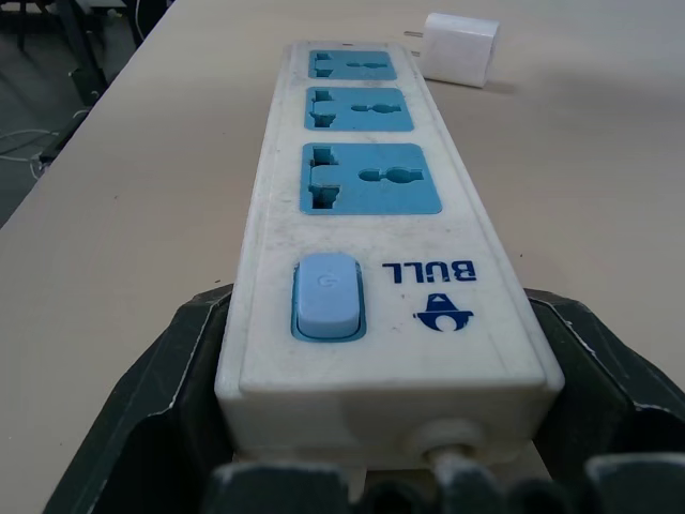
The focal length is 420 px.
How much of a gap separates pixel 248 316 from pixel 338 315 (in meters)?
0.015

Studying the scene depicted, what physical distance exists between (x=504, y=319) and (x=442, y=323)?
0.010 metres

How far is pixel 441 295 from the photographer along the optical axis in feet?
0.241

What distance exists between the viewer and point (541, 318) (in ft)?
0.248

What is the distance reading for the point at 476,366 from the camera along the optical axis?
0.064 m

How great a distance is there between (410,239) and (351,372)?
32mm

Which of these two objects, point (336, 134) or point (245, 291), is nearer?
point (245, 291)

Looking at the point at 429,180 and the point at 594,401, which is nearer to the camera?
the point at 594,401

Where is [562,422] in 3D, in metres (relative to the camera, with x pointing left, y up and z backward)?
(-0.036, -0.026, -0.067)

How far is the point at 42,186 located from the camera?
0.561 ft

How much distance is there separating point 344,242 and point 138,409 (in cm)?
4.5

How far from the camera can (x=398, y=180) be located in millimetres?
107

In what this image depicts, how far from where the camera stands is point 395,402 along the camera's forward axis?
0.063 metres

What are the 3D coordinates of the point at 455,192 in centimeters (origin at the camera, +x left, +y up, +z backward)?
(-2.7, 1.5, -9.7)

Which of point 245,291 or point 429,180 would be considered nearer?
point 245,291

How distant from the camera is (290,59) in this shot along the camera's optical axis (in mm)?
161

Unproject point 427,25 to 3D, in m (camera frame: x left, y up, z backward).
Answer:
(-0.051, 0.131, -0.238)

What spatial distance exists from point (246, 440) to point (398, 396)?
26mm

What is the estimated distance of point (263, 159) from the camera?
109mm

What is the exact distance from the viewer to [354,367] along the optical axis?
63 mm
